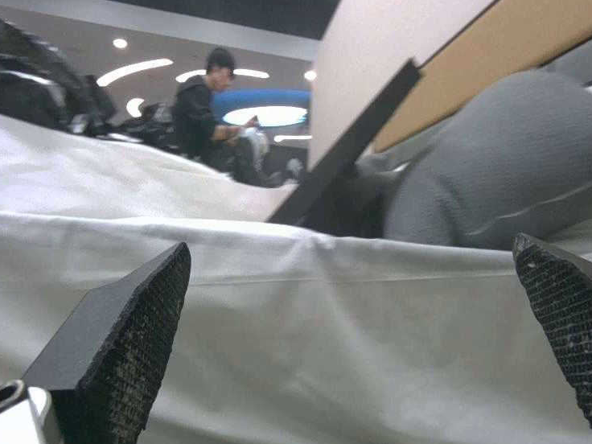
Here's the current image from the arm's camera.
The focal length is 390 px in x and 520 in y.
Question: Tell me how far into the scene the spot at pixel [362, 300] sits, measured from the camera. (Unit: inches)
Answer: 16.3

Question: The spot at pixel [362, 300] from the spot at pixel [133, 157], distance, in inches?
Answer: 20.5

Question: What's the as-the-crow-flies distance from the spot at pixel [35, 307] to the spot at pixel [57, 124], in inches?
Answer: 15.3

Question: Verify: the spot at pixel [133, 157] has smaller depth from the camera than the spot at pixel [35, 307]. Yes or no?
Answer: No

